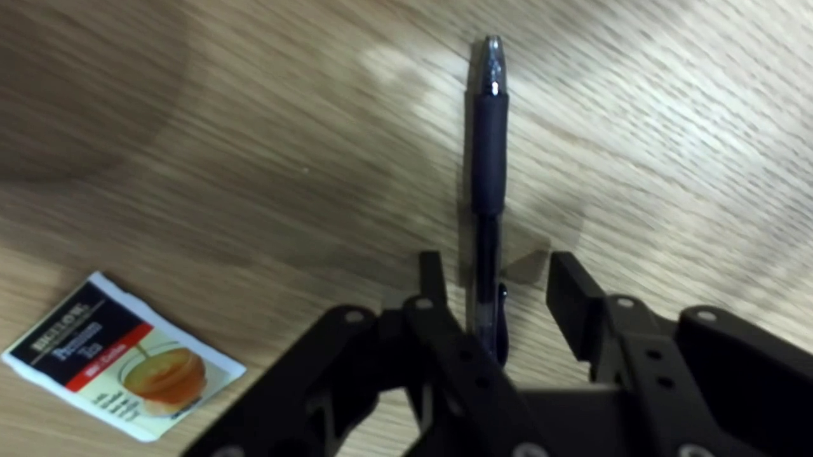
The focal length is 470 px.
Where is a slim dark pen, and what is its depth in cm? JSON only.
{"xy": [490, 129], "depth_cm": 14.2}
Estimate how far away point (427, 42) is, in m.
0.134
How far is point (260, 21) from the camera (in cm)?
12.7
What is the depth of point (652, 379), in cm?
8.9
